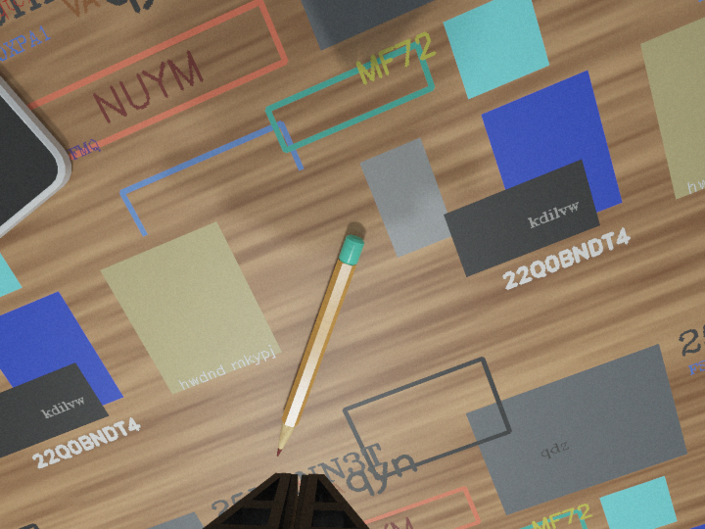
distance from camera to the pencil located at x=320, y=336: 8.8 in
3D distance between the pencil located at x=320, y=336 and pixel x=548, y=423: 4.6 in
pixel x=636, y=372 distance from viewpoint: 9.4 in
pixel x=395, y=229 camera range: 8.6 in
